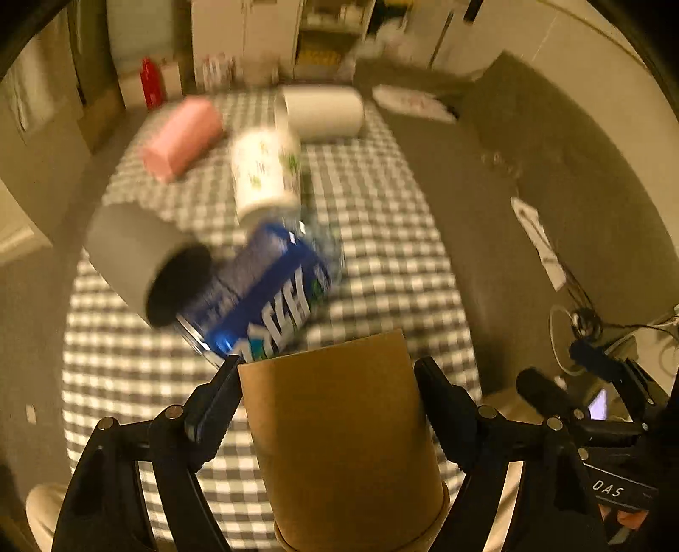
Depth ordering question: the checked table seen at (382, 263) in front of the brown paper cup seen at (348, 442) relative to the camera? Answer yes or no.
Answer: No
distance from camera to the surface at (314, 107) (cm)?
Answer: It's 24.4 centimeters away.
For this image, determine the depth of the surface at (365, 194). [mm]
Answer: 268 millimeters.
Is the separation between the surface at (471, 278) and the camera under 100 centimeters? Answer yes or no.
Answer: Yes
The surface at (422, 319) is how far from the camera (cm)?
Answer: The depth is 21.6 centimeters.
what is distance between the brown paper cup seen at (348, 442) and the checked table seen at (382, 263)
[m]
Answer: It comes to 0.178 meters.
